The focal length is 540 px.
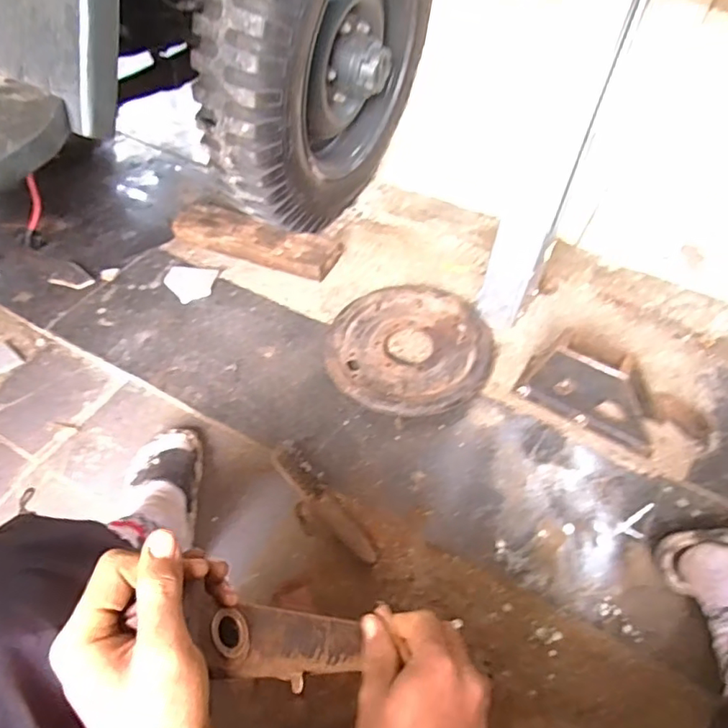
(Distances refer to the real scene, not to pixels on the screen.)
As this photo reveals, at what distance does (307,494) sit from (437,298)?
1.481 ft

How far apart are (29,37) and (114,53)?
3.17 inches

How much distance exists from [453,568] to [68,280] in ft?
2.842

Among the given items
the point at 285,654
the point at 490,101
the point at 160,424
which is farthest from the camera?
the point at 490,101

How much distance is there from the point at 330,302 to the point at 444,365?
0.883 feet

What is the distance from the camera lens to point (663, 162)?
1290 mm

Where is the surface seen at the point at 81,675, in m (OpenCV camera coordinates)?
(-0.140, 0.155, 0.271)

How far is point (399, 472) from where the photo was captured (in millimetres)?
857

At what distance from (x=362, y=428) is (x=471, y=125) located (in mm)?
817

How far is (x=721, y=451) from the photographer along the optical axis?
2.886 feet

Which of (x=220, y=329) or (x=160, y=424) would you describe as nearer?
(x=160, y=424)

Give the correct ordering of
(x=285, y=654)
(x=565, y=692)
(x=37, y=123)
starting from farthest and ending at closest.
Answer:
(x=565, y=692), (x=37, y=123), (x=285, y=654)

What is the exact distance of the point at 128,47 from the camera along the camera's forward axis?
1.029 meters

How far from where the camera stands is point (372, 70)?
952 millimetres

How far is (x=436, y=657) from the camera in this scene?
0.378 m

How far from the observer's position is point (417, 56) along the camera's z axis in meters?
1.139

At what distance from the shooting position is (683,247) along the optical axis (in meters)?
1.159

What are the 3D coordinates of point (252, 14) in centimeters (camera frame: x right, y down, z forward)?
(-14.7, -45.8, 71.3)

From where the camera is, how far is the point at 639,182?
124.4cm

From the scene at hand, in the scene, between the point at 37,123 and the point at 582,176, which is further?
the point at 582,176

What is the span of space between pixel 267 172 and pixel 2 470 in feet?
2.053

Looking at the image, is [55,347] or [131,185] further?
[131,185]

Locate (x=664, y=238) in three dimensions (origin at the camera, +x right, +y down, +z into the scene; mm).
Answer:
(646, -270, 1171)
